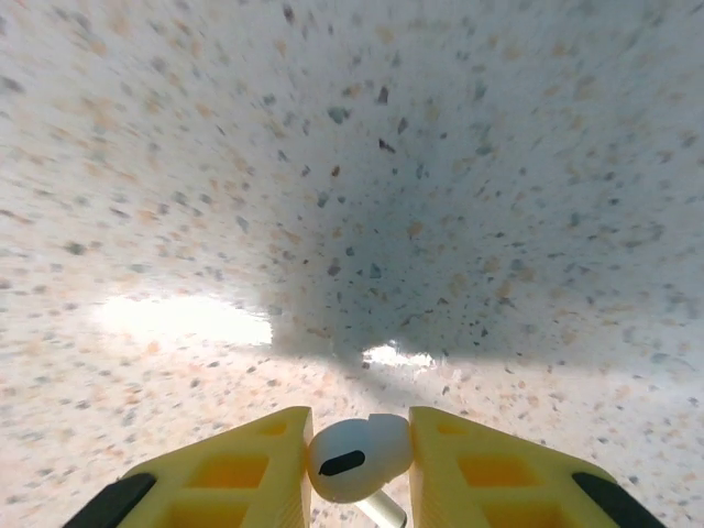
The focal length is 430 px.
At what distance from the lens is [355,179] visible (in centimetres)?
9.4

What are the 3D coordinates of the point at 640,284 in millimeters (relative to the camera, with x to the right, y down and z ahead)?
(67, 4, 100)

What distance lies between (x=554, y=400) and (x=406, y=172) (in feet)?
0.23

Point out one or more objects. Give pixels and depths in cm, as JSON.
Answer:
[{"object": "white earbud", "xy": [358, 461], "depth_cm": 8.4}, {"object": "speckled tabletop", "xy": [352, 166], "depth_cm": 9.3}]

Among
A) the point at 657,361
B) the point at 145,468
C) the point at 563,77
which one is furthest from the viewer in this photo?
the point at 657,361

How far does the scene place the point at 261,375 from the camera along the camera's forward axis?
0.11 meters

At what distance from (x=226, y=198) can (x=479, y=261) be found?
0.195 ft

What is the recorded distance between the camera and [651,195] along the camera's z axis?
9.3 centimetres

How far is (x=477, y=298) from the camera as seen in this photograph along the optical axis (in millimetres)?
103

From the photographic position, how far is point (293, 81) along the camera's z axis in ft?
0.29

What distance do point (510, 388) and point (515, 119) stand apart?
6.6 centimetres

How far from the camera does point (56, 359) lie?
0.11 m

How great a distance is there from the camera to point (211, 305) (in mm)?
106

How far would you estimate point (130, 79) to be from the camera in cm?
8.9

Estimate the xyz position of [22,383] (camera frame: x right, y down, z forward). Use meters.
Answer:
(-0.091, 0.031, 0.117)

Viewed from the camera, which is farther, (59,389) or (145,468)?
(59,389)

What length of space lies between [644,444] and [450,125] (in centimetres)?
10.1

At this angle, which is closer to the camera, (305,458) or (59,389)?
(305,458)
